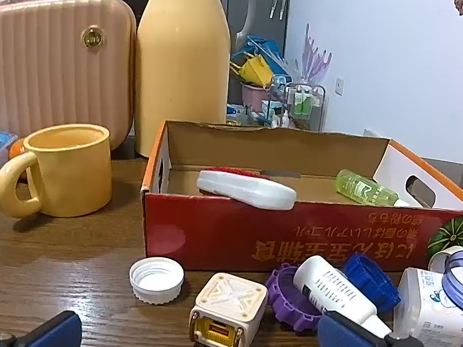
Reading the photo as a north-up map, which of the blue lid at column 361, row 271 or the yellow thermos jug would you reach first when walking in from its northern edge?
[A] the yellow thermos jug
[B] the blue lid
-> A
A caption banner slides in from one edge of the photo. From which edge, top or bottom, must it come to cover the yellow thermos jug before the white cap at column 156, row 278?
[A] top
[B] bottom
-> A
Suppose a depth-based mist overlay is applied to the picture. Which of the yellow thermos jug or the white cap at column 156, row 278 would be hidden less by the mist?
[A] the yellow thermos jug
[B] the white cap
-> B
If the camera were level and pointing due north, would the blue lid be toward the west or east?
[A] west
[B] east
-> B
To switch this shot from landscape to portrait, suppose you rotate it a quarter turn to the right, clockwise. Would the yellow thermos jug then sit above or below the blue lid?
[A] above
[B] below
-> A
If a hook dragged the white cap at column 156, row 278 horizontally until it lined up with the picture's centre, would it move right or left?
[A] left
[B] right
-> B
